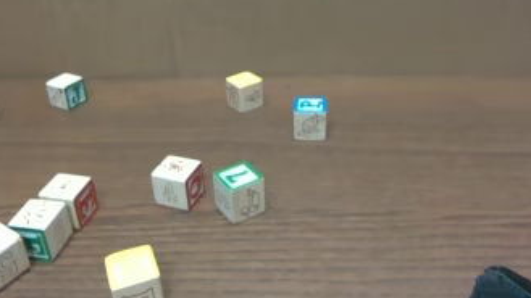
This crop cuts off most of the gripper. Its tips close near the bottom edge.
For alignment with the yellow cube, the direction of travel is left.
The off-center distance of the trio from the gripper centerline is 0.125m left.
